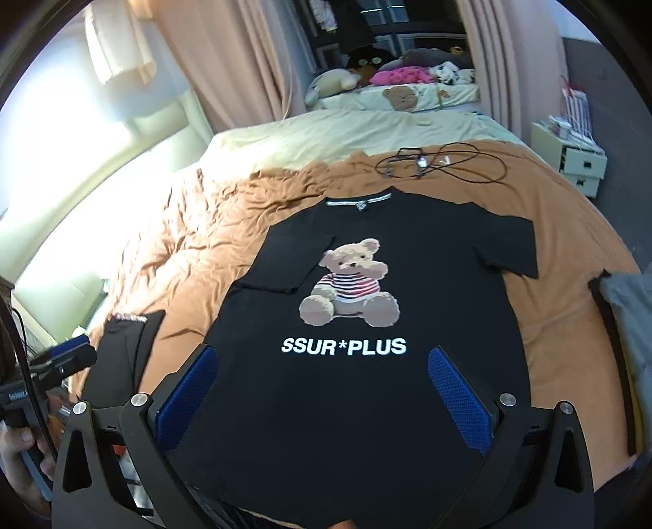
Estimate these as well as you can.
[request] Measure the folded black garment at (131, 338) to the black T-shirt at (428, 261), straight line. Round it.
[reply] 74 cm
[request] Work out which of the folded black garment at (131, 338) and the spot at pixel (475, 83) is closer to the camera.
[reply] the folded black garment at (131, 338)
[request] Let me know the depth of the black T-shirt at (428, 261). Round it.
[reply] 48 cm
[request] Between the spot at pixel (311, 169) and the spot at pixel (210, 117), what's closest to the camera?
[reply] the spot at pixel (311, 169)
[request] Give the depth of the spot at pixel (288, 494) relative to the camera. Round it.
[reply] 25 cm
[request] Do you think the spot at pixel (272, 341) or the spot at pixel (410, 462) is closer to the camera?
[reply] the spot at pixel (410, 462)
[request] Please determine how far apart the spot at pixel (311, 169) and the spot at pixel (272, 341) are. Round it.
[reply] 68 cm
[request] Work out how far the spot at pixel (380, 487) is from the camera's viewpoint. Round it.
[reply] 23 cm
